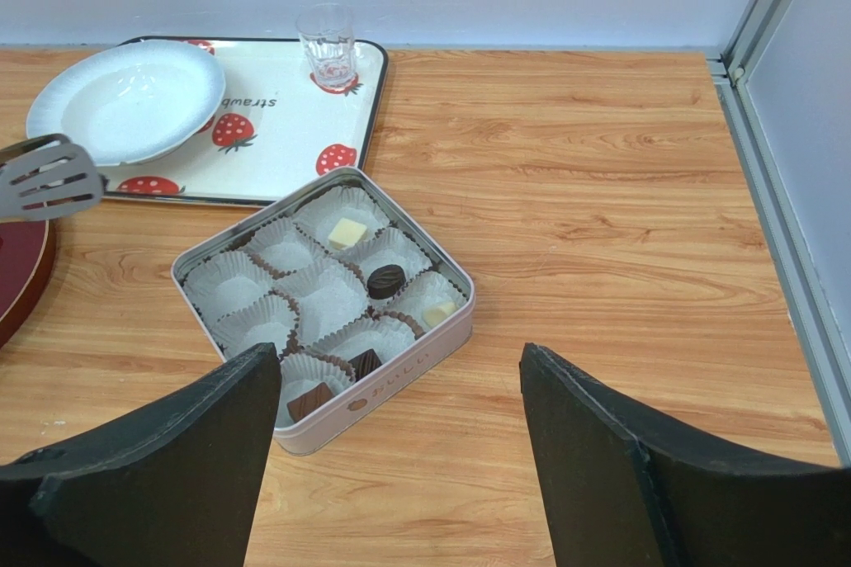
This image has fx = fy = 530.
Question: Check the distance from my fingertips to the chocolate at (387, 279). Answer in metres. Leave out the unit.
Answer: 0.297

